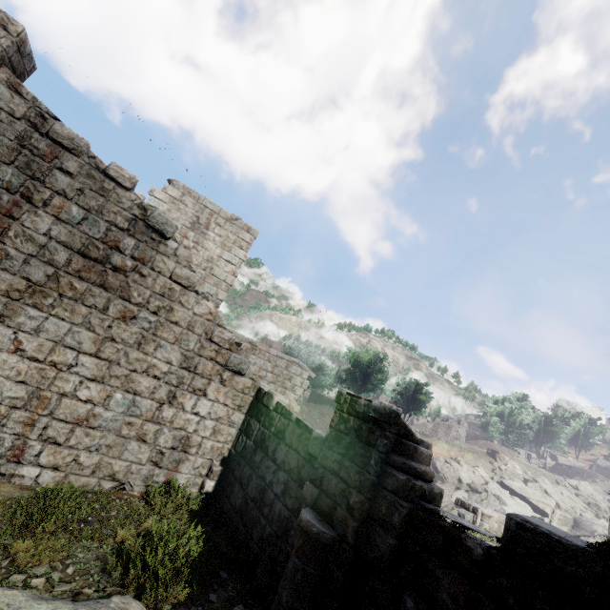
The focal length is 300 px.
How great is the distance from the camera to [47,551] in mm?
4723

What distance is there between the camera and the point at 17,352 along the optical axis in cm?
619

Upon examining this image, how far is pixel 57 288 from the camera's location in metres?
6.58

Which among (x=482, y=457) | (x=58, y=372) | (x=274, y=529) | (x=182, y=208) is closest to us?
(x=274, y=529)

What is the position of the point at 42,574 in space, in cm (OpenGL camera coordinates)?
(-372, -381, -432)

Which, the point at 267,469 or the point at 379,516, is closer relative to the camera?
the point at 379,516

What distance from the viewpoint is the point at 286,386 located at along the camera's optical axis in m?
15.3

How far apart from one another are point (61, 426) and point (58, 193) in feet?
16.5

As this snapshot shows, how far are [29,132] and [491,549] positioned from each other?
10.6 m

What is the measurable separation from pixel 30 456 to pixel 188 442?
10.3 feet

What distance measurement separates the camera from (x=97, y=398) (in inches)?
273

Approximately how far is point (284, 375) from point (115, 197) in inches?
422

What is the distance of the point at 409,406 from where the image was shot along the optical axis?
179ft

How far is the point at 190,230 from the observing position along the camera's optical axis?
42.3 feet

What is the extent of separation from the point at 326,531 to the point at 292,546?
1.03 meters

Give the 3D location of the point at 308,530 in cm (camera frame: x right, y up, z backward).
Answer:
(5, -336, -455)

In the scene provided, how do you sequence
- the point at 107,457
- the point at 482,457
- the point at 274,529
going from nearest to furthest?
the point at 274,529 < the point at 107,457 < the point at 482,457

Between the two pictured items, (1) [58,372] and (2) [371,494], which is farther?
(1) [58,372]

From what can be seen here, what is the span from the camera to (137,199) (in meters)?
7.51

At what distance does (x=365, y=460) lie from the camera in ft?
15.8

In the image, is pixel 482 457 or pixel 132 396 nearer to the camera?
pixel 132 396

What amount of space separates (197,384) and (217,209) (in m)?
8.31

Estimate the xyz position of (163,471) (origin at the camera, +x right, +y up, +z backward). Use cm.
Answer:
(-357, -419, -768)
